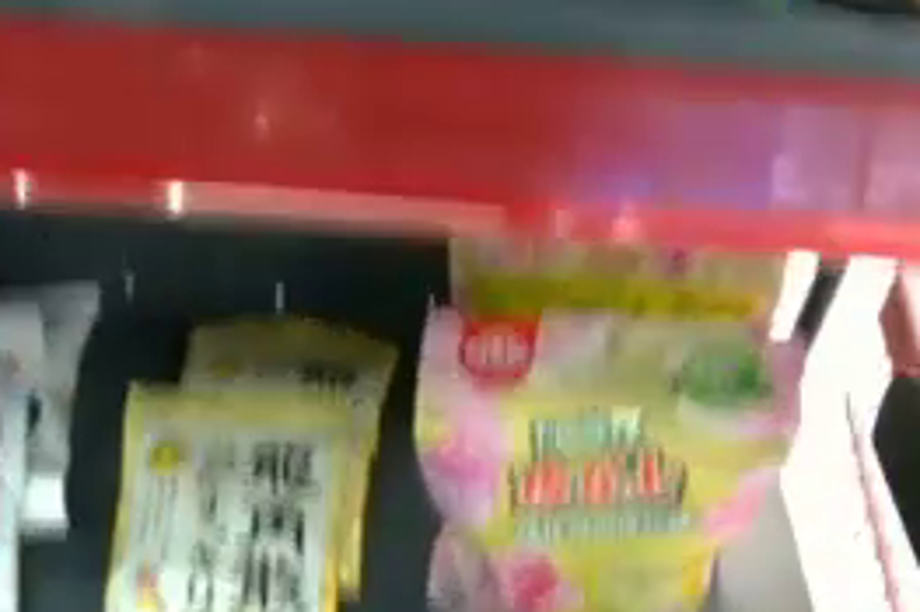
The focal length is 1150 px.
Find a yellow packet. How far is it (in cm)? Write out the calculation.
Position in the image: (236, 536)
Opposite edges: (115, 537), (331, 555)
Size in the image = sqrt((331 - 115)**2 + (555 - 537)**2) = 217 px
Real size ~ 12.1 cm
Distance from the camera = focal length * real size / size in the image = 1150 * 12.1 / 217 = 64.1 cm
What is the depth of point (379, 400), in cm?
70.6
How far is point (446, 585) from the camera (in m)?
0.625
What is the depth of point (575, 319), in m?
0.518
